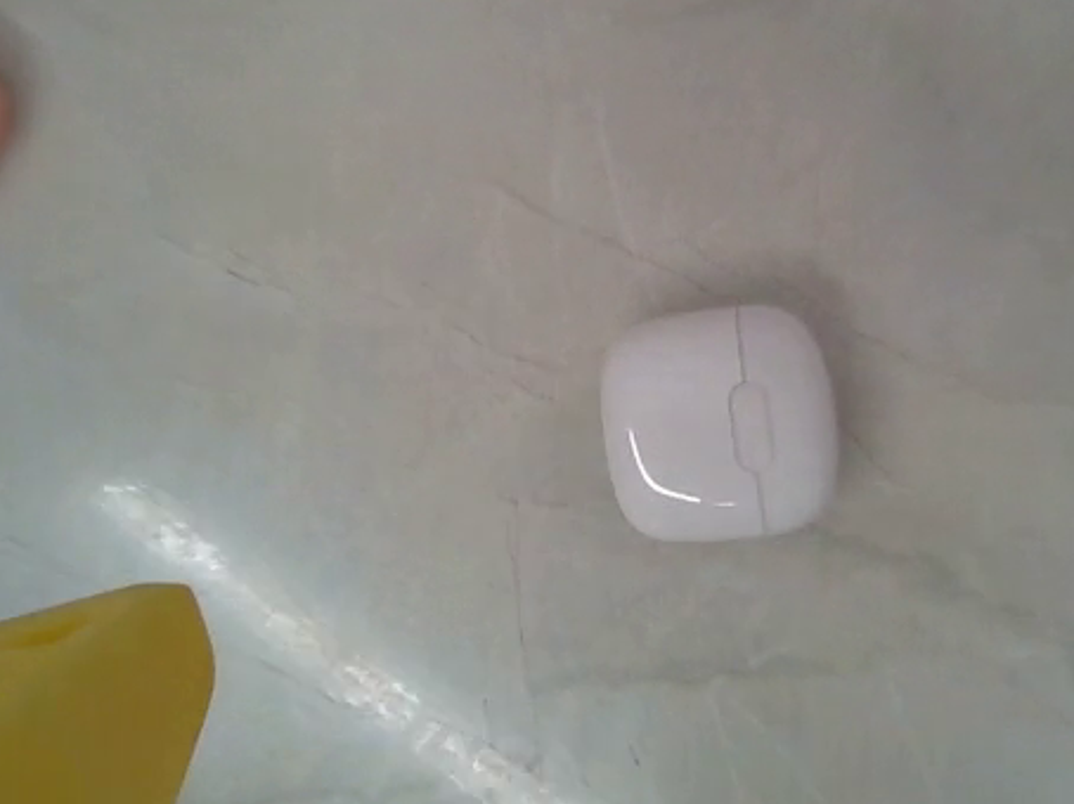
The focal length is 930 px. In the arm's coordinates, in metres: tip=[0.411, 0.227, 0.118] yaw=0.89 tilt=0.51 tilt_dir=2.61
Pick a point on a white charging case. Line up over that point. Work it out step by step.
White charging case: pixel (717, 405)
Where the gripper would land: (703, 478)
Error right in the picture ≈ 0.003 m
Error up in the picture ≈ 0.014 m
Picture right, in the arm's axes = (cos(yaw), sin(yaw)) = (cos(0.89), sin(0.89)) = (0.629, 0.777)
Picture up, in the arm's axes = (-sin(yaw), cos(yaw)) = (-0.777, 0.629)
Move = error right × picture right + error up × picture up = 0.003 × (0.629, 0.777) + 0.014 × (-0.777, 0.629) = (-0.009, 0.011) m
New position = tip + move = (0.411, 0.227) + (-0.009, 0.011) = (0.402, 0.238) m
Length of the move = √((-0.009)² + 0.011²) = 0.014 m
Lined up to begin with (within 0.02 m)? 0.014 < 0.02, so yes
